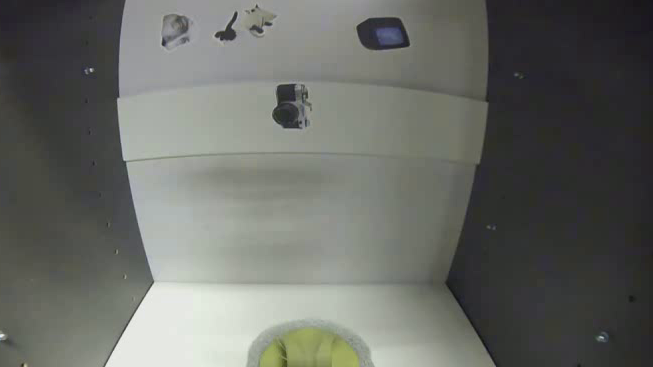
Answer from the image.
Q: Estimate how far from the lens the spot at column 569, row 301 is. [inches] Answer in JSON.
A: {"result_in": 7}
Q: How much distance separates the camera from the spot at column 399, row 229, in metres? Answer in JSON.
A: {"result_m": 0.34}
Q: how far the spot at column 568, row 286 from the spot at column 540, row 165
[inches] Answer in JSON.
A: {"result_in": 4}
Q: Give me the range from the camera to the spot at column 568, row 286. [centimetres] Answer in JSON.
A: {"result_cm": 17}
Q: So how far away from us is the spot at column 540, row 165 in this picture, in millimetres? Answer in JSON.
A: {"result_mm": 221}
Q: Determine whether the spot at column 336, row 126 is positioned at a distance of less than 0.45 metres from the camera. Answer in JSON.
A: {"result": true}
